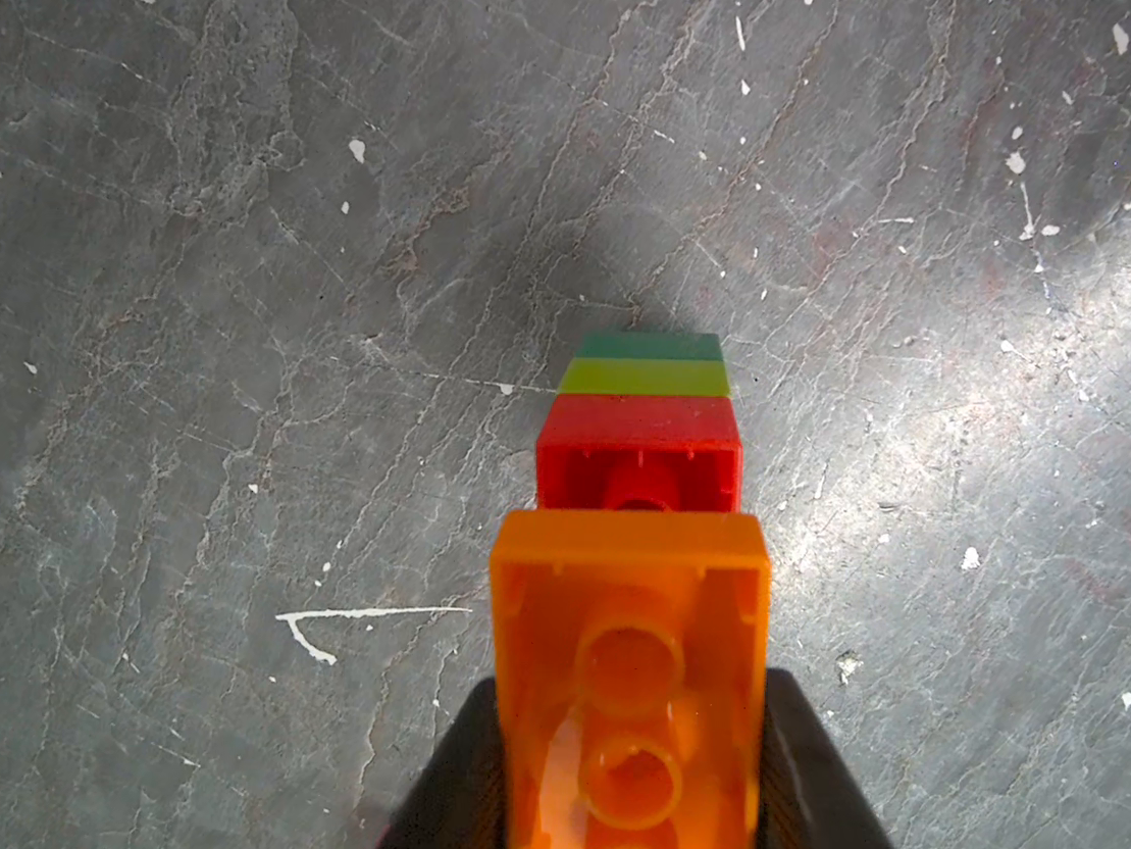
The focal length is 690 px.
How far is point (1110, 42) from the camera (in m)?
0.174
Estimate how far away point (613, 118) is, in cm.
18.8
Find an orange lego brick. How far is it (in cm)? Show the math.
Pixel: (629, 597)
Edge pixels: (505, 741), (759, 741)
Span in pixels = 759 - 505 = 254 px
Physical span: about 3.0 cm
Depth = focal length * physical span / span in pixels = 690 * 3.0 / 254 = 8.1 cm
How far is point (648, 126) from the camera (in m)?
0.188
